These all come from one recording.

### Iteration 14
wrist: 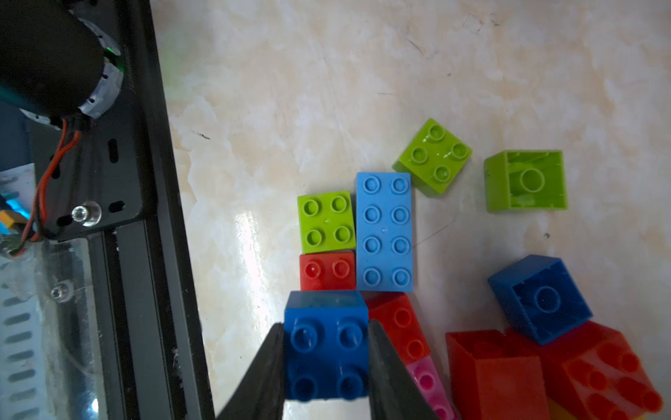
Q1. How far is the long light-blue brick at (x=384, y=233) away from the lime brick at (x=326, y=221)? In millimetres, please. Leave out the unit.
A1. 34

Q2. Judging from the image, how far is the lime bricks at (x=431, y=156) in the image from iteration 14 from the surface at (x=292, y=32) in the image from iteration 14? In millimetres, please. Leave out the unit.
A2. 130

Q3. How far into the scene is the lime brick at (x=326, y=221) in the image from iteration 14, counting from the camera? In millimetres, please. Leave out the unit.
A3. 136


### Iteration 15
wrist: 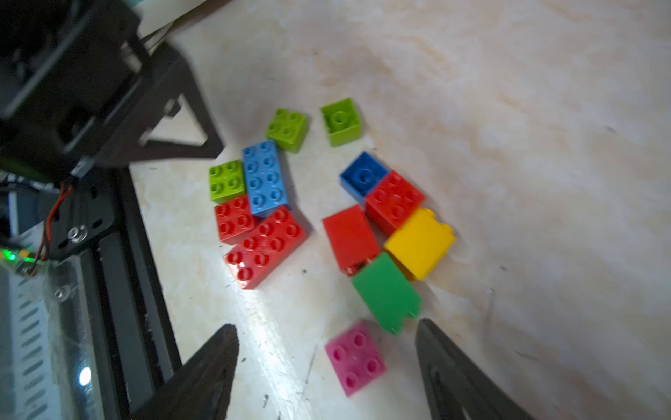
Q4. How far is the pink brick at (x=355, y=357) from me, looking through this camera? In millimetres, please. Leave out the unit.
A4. 158

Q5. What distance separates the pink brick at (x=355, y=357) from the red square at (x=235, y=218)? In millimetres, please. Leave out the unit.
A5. 138

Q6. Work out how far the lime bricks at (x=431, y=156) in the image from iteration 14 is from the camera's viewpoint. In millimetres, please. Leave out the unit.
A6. 139

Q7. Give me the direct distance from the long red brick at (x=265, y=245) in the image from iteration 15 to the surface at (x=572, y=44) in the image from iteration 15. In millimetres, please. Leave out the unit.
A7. 358


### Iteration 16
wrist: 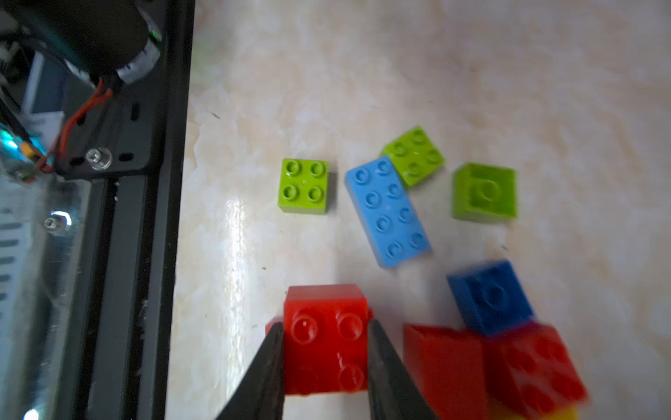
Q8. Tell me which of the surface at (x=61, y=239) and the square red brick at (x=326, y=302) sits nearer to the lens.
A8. square red brick at (x=326, y=302)

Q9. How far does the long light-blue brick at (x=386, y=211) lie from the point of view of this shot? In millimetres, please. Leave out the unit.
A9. 150

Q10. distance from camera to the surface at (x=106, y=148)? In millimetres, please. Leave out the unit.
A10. 168

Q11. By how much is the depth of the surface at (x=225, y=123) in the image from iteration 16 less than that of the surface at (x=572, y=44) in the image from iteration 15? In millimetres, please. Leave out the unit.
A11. 53

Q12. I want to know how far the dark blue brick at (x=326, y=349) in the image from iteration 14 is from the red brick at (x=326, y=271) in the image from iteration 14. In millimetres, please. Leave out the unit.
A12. 51

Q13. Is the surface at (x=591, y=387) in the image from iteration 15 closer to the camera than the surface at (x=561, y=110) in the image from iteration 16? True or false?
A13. True

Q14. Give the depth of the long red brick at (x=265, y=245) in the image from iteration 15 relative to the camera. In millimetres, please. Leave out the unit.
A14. 193

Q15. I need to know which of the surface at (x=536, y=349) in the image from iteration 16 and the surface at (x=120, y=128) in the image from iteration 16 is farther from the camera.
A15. surface at (x=120, y=128) in the image from iteration 16

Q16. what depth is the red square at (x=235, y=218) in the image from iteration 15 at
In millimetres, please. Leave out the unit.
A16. 204

